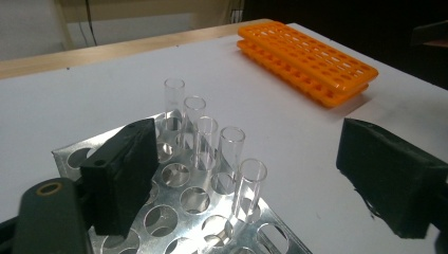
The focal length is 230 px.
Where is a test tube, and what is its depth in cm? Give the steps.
Location: (174, 84)
Endpoints: (174, 78), (174, 129)
Apparent span = 129 - 78 = 51 px
Actual span ≈ 4.1 cm
Distance = focal length · actual span / apparent span = 230 · 4.1 / 51 = 18.5 cm
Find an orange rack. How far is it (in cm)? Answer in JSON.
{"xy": [321, 71], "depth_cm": 36.1}
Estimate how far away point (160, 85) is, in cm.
35.7
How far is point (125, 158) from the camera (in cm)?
7.3
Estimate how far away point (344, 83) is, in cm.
34.0
